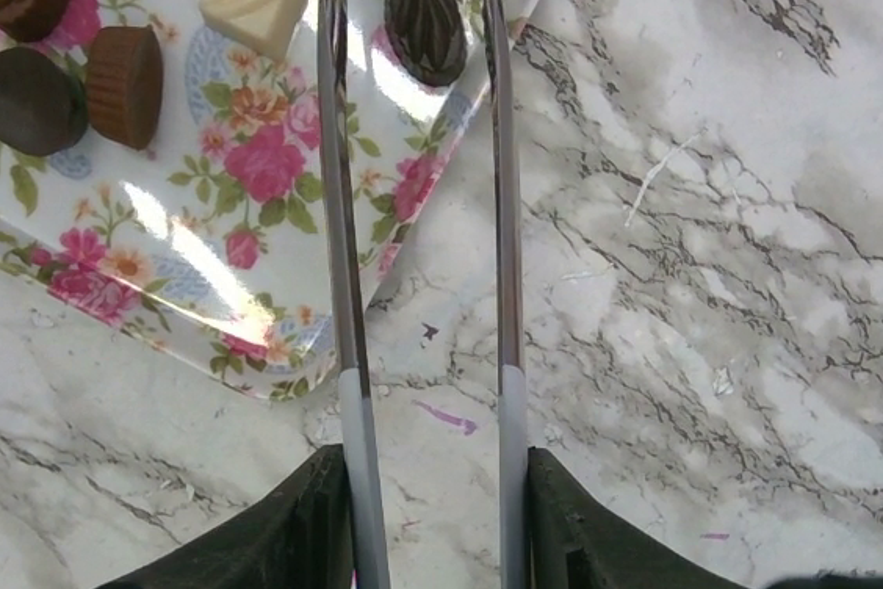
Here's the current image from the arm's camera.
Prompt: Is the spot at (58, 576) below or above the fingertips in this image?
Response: below

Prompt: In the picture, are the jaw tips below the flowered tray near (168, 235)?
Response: yes

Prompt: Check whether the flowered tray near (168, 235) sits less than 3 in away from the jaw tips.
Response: no

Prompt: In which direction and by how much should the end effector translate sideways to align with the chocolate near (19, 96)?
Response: left by 13.0 cm

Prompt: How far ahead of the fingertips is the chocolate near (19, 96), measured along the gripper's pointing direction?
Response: 11.4 cm

